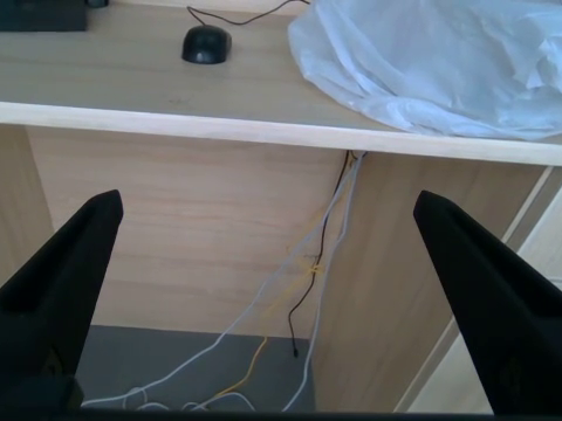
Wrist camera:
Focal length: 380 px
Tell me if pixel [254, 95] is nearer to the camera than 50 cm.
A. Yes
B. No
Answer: A
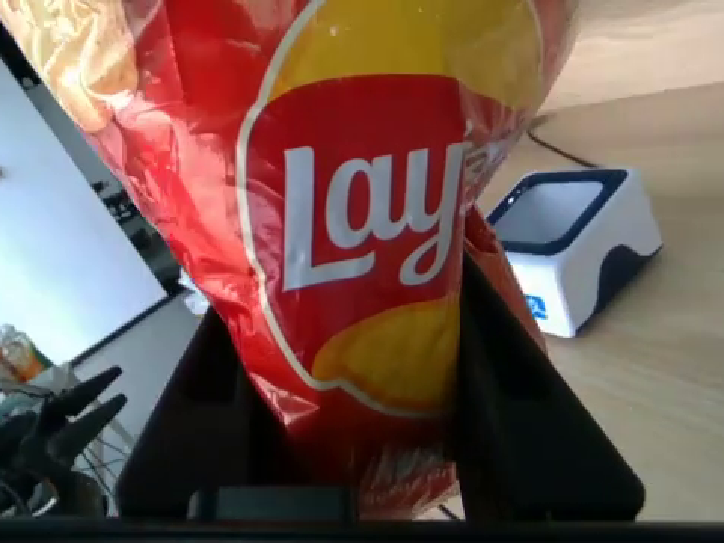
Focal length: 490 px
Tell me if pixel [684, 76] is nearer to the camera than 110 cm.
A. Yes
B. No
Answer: A
